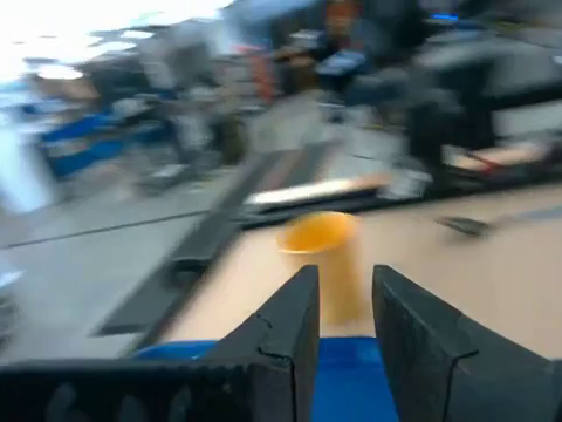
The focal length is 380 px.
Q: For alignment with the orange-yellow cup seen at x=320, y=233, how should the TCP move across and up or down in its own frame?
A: It's 0.1 centimeters to the left and 11.4 centimeters down.
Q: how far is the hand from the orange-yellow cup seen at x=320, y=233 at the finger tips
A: The gap is 32.8 centimeters.
